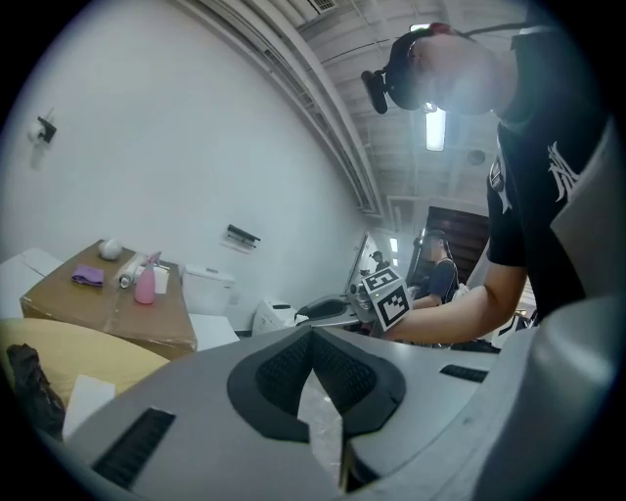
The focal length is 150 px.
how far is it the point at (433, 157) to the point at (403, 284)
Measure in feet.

About 7.4 ft

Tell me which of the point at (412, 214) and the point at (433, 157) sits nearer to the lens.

The point at (433, 157)

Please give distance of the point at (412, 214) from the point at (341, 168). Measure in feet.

About 5.4 ft

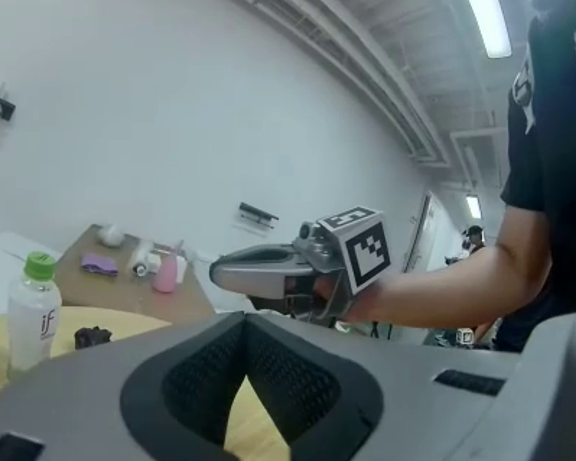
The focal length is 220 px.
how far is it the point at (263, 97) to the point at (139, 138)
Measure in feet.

About 2.9 ft

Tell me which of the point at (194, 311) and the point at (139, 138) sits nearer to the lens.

The point at (194, 311)

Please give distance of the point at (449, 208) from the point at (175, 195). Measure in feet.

About 16.0 ft

